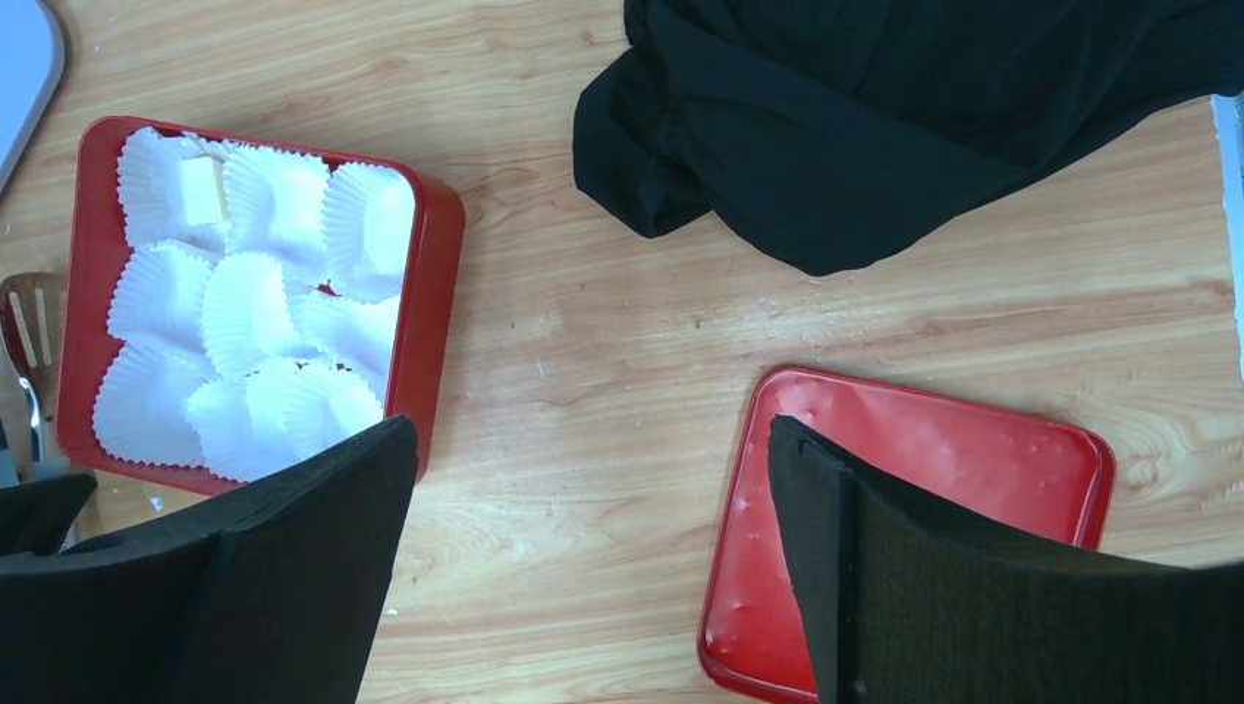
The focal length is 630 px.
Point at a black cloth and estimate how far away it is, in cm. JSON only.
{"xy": [835, 121], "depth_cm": 25.8}
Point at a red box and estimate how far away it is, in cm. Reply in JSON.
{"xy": [101, 250], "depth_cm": 33.9}
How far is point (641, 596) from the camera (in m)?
0.36
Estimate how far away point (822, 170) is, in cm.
26.7
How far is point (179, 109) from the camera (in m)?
0.37
